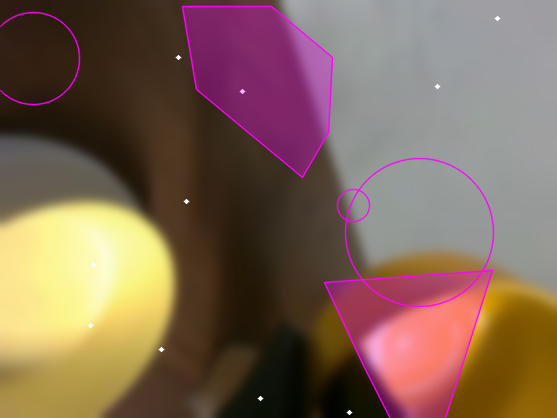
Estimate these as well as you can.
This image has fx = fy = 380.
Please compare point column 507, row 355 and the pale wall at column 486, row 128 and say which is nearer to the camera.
point column 507, row 355

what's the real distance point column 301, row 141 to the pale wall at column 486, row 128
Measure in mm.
217

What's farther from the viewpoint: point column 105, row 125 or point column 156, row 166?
point column 156, row 166

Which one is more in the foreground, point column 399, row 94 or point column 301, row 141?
point column 399, row 94

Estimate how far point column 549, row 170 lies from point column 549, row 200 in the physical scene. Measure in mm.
52

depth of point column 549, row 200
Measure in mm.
419

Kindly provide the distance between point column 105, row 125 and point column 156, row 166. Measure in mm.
52

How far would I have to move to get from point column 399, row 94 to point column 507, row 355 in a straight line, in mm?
363

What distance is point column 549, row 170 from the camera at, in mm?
387

